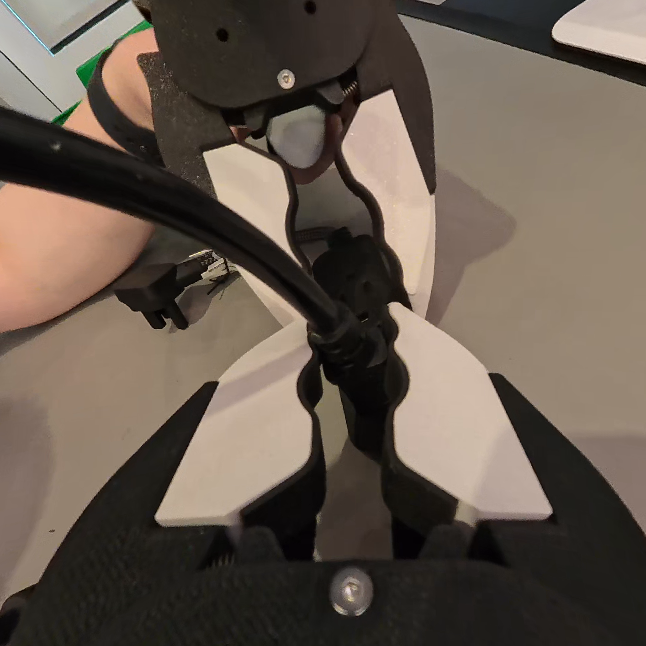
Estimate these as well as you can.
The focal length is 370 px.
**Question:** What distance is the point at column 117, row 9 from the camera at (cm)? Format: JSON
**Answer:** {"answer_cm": 222.7}

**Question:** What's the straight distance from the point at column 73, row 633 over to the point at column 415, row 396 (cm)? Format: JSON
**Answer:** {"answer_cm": 7.0}

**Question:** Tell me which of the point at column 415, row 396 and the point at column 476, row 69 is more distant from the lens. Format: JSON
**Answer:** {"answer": "point at column 476, row 69"}

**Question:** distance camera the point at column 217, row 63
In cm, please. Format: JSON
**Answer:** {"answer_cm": 13.0}

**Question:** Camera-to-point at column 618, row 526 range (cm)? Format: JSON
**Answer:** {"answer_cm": 5.6}

